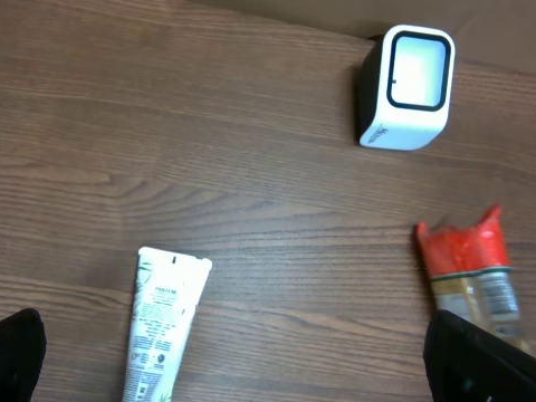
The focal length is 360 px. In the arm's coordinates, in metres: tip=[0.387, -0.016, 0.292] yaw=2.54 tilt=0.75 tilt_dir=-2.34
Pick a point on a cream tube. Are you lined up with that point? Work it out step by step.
Cream tube: at (163, 324)
Going straight down, the gripper lands at: (183, 311)
Error right in the picture ~ -0.019 m
Error up in the picture ~ -0.012 m
Picture right, in the arm's axes = (cos(yaw), sin(yaw)) = (cos(2.54), sin(2.54)) = (-0.824, 0.566)
Picture up, in the arm's axes = (-sin(yaw), cos(yaw)) = (-0.566, -0.824)
Move = error right * picture right + error up * picture up = -0.019 * (-0.824, 0.566) + (-0.012) * (-0.566, -0.824) = (0.022, -0.001) m
Target = tip + move = (0.387, -0.016) + (0.022, -0.001) = (0.409, -0.017) m
Distance to move = sqrt(0.022**2 + (-0.001)**2) = 0.022 m
Lined up (within 0.02 m)? 0.022 >= 0.02, so no
